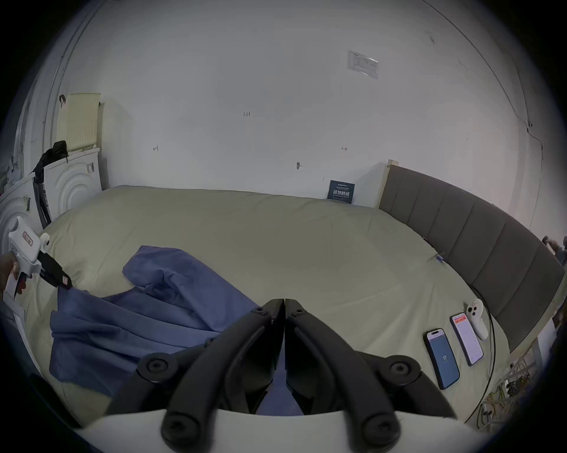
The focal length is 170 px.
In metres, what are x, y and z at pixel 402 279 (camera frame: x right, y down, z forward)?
(0.333, 0.148, 0.382)

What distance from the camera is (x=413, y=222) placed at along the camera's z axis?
0.662 m

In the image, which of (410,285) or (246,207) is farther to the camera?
(246,207)

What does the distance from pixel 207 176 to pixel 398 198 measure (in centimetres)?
115.3

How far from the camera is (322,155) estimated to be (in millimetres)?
948

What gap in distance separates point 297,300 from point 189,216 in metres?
0.507

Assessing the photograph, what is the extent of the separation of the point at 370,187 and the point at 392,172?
196 mm

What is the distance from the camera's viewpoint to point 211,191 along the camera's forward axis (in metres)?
0.916

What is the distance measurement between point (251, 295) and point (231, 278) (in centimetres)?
6.4

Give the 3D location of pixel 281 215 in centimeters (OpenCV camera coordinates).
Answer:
(-0.7, -4.6, 68.7)

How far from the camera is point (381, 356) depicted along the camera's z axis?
0.205 meters

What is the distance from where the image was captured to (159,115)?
739mm

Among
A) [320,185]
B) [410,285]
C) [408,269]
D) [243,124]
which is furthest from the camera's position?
[320,185]

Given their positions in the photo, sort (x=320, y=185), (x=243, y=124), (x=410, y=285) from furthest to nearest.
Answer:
1. (x=320, y=185)
2. (x=243, y=124)
3. (x=410, y=285)

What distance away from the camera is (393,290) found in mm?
348

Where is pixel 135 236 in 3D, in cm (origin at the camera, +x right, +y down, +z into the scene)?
(-48.2, 3.2, 40.5)

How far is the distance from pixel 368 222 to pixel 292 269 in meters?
0.509

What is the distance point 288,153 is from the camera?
0.937 metres

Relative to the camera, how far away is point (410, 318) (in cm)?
26.9

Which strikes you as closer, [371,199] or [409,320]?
[409,320]

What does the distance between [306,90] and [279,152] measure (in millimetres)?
426

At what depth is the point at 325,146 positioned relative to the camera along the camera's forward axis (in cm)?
92.2

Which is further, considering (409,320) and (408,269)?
(408,269)
